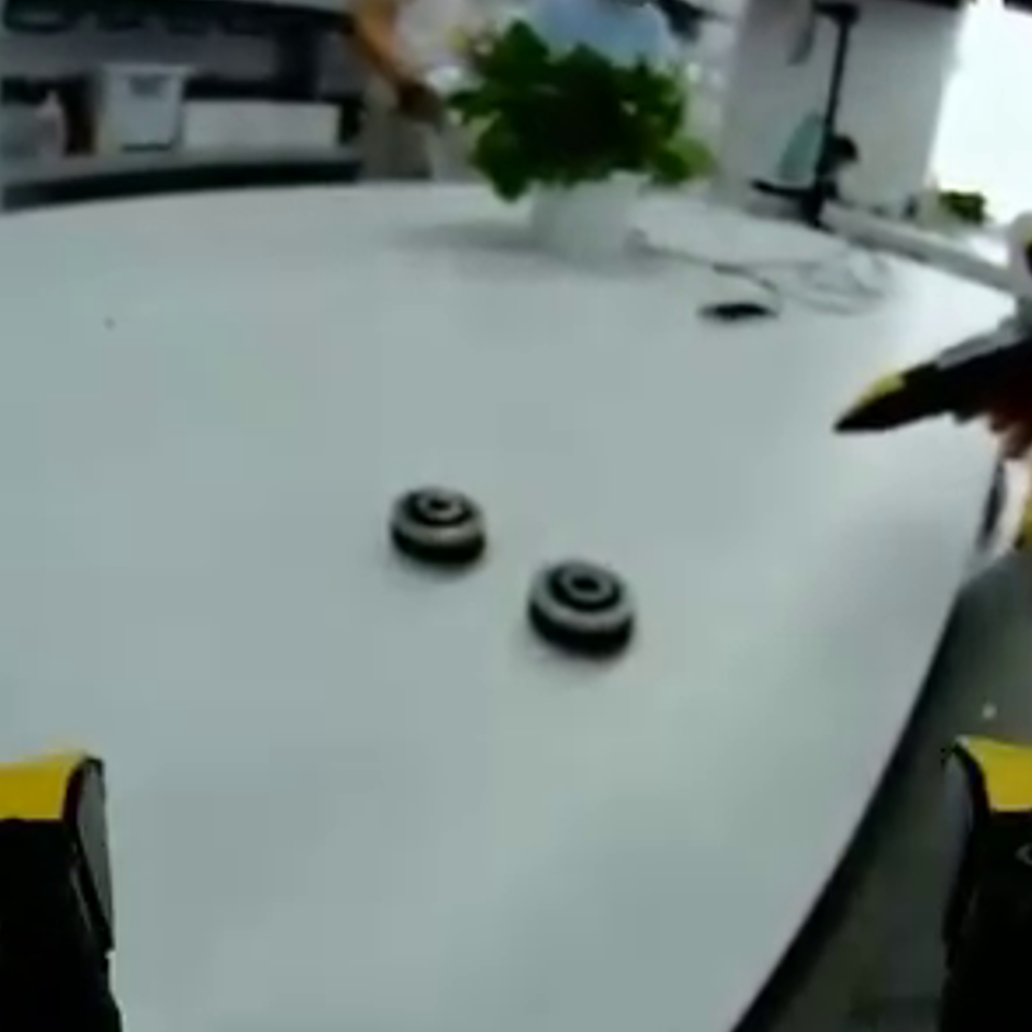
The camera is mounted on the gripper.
spatial distance the small metal wheel near x=582, y=606 to the plant near x=550, y=117: 757 mm
